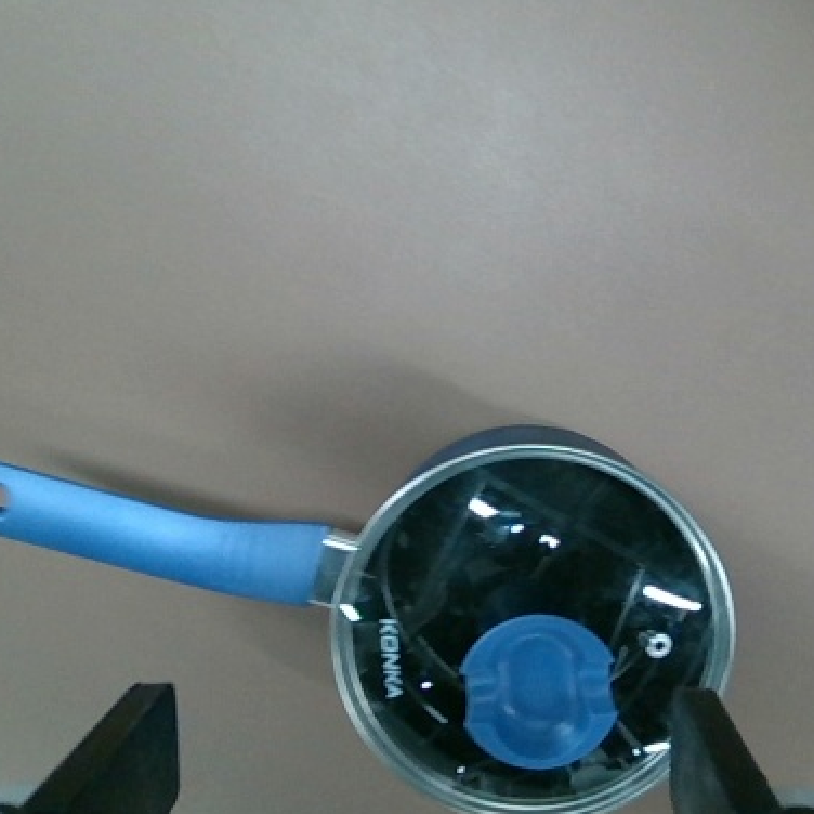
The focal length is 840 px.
Operator: Is the knob still farther away than 0.36 m along the line the tool tip is pointing?
a: Yes
b: No
Robot: b
Operator: How far is the lid laterally from where the fingertips are?
a: left 0.031 m
b: right 0.031 m
Robot: b
Operator: What's the along-axis gap between the gripper tips and the long blue handle?
a: 0.066 m
b: 0.109 m
c: 0.299 m
d: 0.180 m
Robot: d
Operator: Say the depth of the lid.
a: 0.167 m
b: 0.357 m
c: 0.078 m
d: 0.767 m
Robot: b
